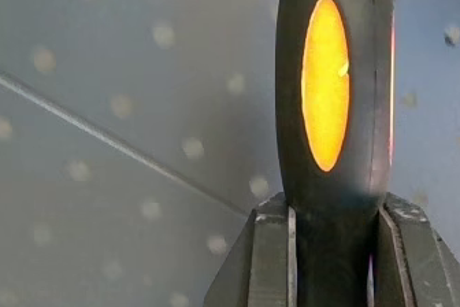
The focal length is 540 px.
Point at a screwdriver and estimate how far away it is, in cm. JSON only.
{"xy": [334, 33], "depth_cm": 10.2}
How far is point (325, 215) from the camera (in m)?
0.110
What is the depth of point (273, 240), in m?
0.102
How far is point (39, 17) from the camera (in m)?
0.150
